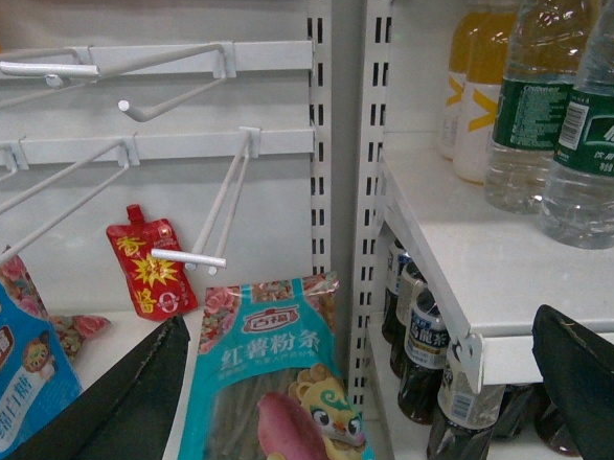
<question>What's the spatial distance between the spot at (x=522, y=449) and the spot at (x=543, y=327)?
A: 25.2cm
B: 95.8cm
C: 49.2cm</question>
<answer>C</answer>
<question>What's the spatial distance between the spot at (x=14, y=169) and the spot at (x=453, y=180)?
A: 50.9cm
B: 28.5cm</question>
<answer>A</answer>
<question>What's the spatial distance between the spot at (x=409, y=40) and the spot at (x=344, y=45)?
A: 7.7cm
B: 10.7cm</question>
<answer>A</answer>
